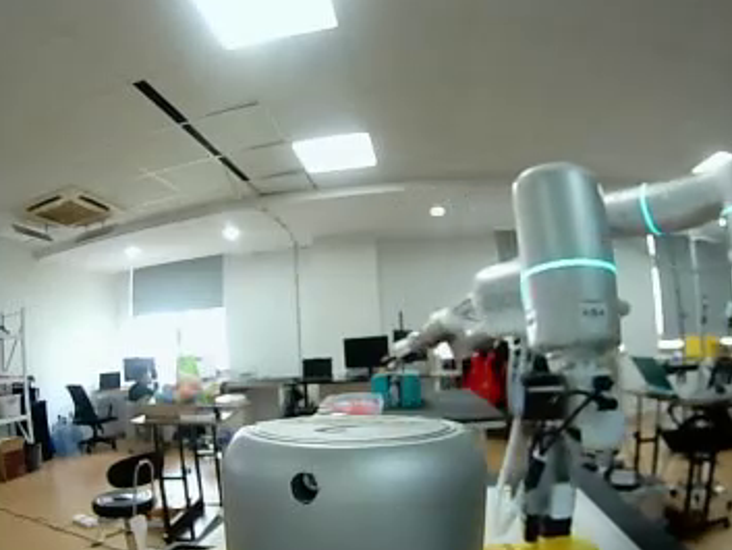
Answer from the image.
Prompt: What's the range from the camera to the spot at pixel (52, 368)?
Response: 4.43 m

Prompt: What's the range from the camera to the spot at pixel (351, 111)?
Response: 2.89 m

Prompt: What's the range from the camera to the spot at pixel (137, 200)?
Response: 3.87 m

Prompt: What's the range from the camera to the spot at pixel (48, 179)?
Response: 2.94 m

